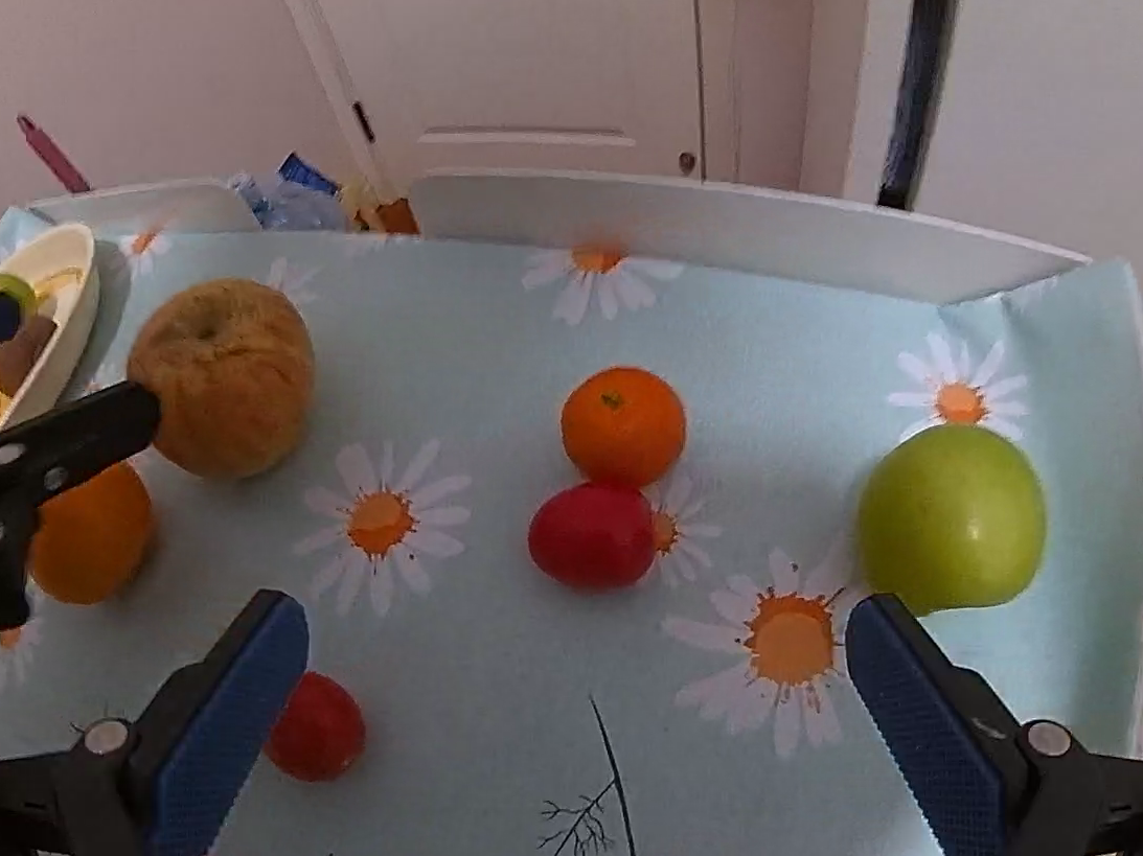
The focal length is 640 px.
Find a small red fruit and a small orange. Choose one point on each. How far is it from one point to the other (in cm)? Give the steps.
Small red fruit: pixel (317, 740), depth ≈ 14.4 cm
Small orange: pixel (624, 419), depth ≈ 17.6 cm
Difference in the image plane ≈ 11.7 cm
Depth difference = 17.6 - 14.4 = 3.2 cm
Straight-line distance = √(difference in the image plane² + depth difference²) = √(11.7² + 3.2²) = 12.1 cm
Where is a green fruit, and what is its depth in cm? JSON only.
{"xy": [950, 509], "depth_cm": 13.0}
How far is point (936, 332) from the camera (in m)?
0.205
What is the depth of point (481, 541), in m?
0.194
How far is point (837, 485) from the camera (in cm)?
18.5
